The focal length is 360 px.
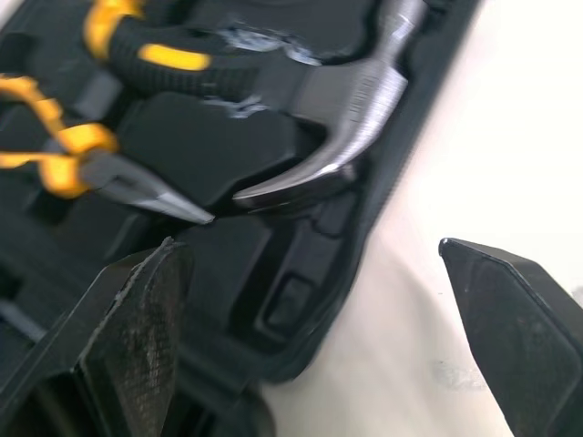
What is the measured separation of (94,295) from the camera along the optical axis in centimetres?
6.1

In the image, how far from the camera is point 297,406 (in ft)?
0.435

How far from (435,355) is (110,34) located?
206 mm

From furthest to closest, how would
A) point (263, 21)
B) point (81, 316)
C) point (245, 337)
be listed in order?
point (263, 21), point (245, 337), point (81, 316)

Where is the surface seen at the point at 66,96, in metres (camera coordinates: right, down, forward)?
(-0.114, -0.063, 0.179)

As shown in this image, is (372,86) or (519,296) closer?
(519,296)

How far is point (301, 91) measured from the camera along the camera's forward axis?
0.479 feet

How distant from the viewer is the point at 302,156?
0.138m

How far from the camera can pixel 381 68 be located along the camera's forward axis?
139mm

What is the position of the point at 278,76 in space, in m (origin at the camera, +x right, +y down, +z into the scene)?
(-0.006, -0.061, 0.152)

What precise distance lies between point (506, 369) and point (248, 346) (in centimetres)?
7.9

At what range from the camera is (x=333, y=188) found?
13.4cm

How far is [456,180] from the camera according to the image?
142 mm

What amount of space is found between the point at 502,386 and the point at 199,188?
0.117 meters

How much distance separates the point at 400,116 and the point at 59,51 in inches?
7.26

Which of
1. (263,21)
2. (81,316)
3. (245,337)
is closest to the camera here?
(81,316)

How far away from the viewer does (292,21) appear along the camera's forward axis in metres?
0.158

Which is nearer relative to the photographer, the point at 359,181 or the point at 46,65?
the point at 359,181

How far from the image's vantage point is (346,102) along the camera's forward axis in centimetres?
13.9

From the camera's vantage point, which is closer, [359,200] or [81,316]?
[81,316]

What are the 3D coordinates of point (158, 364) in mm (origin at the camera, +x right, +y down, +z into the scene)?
(-26, 29, 70)

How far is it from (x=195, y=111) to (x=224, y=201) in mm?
48

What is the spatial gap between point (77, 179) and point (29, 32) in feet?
0.368
